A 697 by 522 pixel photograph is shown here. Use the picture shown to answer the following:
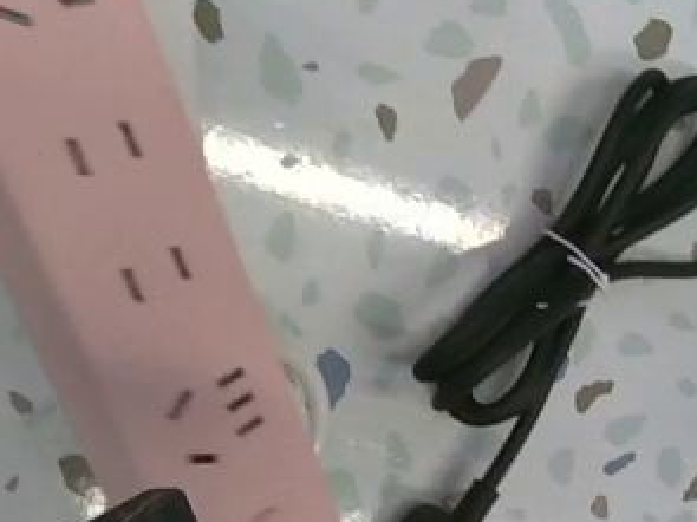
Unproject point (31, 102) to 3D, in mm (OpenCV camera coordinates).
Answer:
(-61, -31, 199)

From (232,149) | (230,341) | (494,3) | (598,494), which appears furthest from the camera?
(598,494)

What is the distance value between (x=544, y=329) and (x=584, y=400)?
2.18 inches

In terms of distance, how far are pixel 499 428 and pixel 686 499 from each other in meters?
0.101

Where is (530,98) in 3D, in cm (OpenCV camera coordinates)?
(6.8, -6.0, 34.2)

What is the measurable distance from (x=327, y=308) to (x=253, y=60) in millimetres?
85

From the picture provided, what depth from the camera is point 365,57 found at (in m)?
0.324

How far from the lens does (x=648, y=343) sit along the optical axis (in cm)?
36.5

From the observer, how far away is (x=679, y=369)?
14.59 inches

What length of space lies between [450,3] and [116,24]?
154mm

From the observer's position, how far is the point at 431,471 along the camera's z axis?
34.0 cm

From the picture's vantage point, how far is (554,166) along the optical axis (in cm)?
34.7

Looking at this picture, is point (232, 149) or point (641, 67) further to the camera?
point (641, 67)

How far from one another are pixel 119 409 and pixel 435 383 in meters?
0.156

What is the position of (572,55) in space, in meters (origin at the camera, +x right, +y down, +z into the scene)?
(0.085, -0.077, 0.346)

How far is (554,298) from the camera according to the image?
0.319 meters

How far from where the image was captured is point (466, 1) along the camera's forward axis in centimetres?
33.3

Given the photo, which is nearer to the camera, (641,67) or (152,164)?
(152,164)

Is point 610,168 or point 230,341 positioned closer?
point 230,341

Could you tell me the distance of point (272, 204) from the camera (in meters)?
0.318

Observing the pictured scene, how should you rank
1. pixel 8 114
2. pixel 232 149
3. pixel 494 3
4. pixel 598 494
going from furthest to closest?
pixel 598 494, pixel 494 3, pixel 232 149, pixel 8 114

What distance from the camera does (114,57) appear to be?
0.684ft

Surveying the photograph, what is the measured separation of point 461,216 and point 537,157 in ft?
0.125
